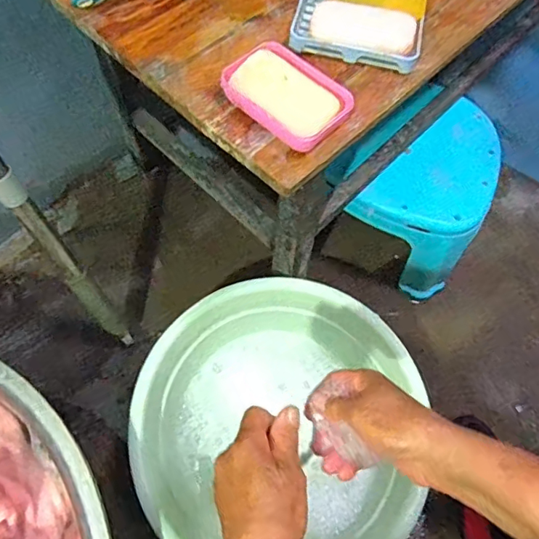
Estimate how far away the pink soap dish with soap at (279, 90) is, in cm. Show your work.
Endpoints: (240, 58), (335, 129)
Actual span ≈ 10.6 cm
Span in the image = √((335 − 240)² + (129 − 58)²) = 119 px
Focal length ≈ 500 px
Depth = focal length × actual span ÷ span in the image = 500 × 10.6 ÷ 119 = 44.5 cm
